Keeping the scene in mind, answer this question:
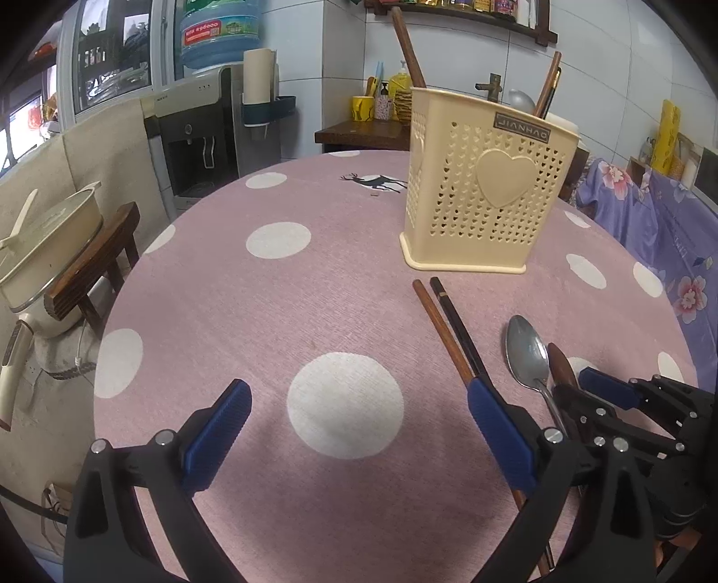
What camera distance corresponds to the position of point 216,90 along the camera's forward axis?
477mm

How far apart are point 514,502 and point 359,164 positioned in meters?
0.52

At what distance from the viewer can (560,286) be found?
241 mm

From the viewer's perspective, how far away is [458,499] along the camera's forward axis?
11.3 cm

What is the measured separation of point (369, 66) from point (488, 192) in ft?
3.72

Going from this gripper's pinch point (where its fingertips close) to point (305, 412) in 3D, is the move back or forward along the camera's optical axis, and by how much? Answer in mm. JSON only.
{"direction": "forward", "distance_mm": 19}

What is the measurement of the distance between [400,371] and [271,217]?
0.24 m

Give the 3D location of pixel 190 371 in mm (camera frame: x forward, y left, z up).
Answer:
(162, 119, -49)

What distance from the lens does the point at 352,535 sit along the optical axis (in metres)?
0.10

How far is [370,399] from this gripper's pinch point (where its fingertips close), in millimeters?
37

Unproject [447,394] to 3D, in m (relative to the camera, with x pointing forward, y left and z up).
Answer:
(0.160, -0.055, -0.059)

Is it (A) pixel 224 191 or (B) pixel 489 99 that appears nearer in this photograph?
(A) pixel 224 191

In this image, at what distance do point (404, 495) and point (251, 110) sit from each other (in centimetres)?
83.0

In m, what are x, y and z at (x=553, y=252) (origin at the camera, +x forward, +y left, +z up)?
(0.290, -0.251, 0.064)

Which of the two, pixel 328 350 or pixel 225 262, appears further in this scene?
pixel 225 262

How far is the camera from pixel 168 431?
2.51 inches

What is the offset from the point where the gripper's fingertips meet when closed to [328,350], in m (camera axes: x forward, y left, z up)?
(0.052, 0.021, 0.002)

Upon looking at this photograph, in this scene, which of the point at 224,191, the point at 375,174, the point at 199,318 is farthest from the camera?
the point at 375,174

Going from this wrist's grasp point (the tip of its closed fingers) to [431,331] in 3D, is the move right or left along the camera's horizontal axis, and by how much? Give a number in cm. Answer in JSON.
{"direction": "right", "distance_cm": 5.2}

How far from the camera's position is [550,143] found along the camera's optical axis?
5.93 inches

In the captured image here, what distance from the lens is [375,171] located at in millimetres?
441

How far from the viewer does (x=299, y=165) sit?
0.46m

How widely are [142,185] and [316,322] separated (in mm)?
917

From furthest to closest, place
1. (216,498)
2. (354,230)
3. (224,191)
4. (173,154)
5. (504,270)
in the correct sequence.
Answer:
(173,154) > (224,191) > (354,230) > (504,270) > (216,498)

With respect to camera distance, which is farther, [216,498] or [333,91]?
[333,91]

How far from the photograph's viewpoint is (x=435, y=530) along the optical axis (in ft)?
0.33

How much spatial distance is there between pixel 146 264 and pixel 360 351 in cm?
26.4
